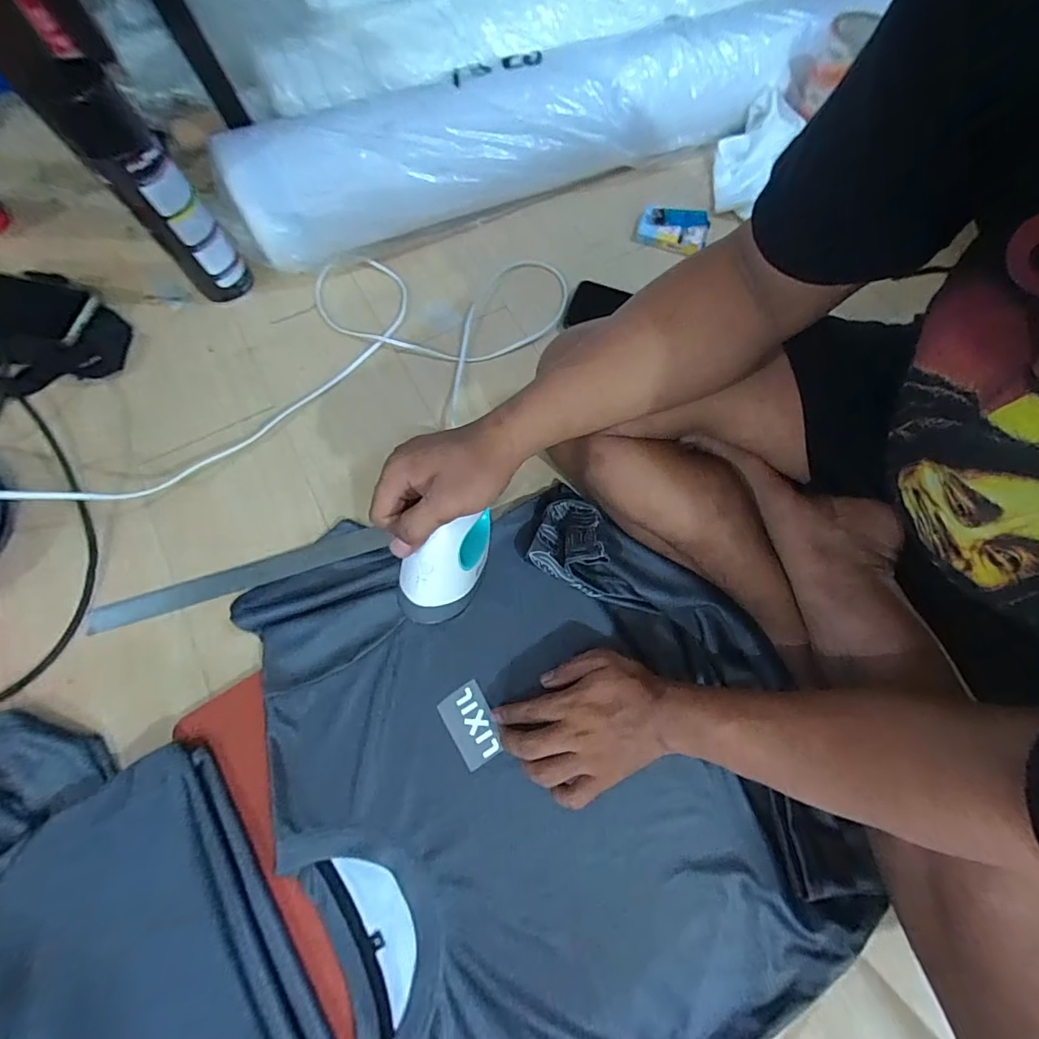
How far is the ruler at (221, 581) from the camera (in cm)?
50.7
